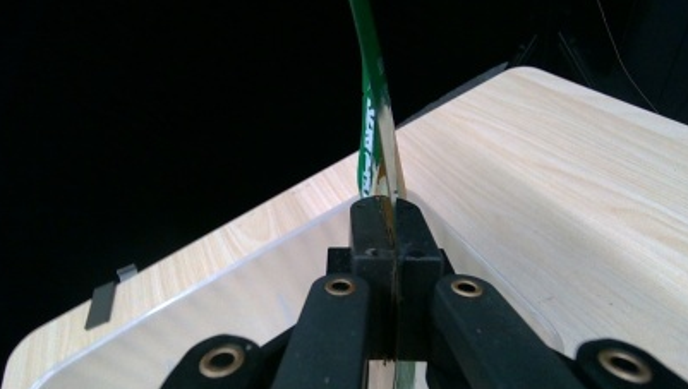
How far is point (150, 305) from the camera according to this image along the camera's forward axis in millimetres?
330

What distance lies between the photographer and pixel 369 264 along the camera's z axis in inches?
3.00

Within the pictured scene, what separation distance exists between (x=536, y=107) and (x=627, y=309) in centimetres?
22.3

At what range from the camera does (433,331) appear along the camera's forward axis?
0.234ft

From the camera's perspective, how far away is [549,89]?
0.39 metres

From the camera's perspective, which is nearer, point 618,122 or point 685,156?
point 685,156

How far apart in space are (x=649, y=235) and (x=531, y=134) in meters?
0.14

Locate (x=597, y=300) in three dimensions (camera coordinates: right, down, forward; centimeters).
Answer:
(16.2, 6.8, 23.6)

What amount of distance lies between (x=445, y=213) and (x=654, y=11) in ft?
3.48

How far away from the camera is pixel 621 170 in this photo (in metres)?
0.30

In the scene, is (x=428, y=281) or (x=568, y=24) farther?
(x=568, y=24)

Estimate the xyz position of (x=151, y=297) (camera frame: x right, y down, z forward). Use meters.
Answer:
(-0.175, 0.094, 0.336)

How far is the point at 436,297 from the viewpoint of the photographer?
6.9 cm

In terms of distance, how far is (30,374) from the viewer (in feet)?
1.02

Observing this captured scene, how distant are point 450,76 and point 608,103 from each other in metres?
0.84

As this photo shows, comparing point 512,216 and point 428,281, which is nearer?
point 428,281

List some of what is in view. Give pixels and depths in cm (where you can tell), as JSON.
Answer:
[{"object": "clear container", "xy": [241, 285]}, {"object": "wooden table", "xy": [584, 184], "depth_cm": 30.1}]

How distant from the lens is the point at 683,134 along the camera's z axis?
30.9 centimetres
